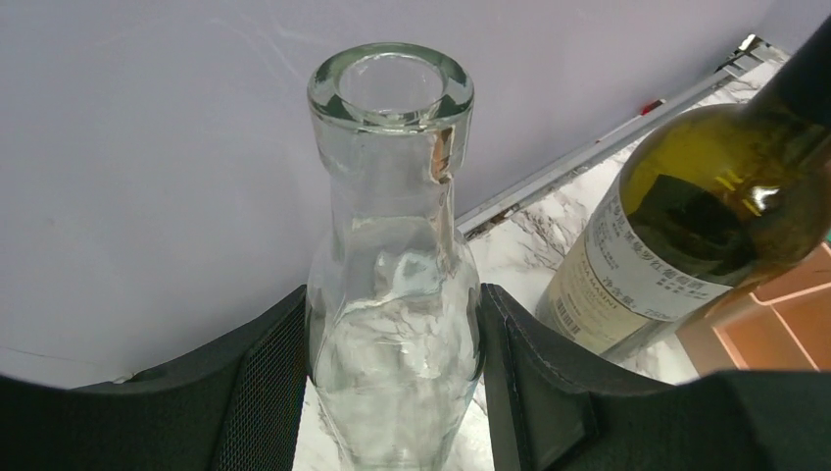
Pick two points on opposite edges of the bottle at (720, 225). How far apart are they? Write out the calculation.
Actual size ~ 6.8 cm
Edges: (659, 129), (758, 283)
Size in the image = sqrt((758 - 659)**2 + (283 - 129)**2) = 183 px
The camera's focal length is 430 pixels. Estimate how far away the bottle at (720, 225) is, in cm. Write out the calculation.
Depth = focal length * actual size / size in the image = 430 * 6.8 / 183 = 16.0 cm
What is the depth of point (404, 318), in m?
0.118
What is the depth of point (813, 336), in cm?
26.0
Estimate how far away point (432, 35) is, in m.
0.229
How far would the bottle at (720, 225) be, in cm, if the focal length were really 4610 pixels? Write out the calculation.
Depth = focal length * actual size / size in the image = 4610 * 6.8 / 183 = 171.3 cm
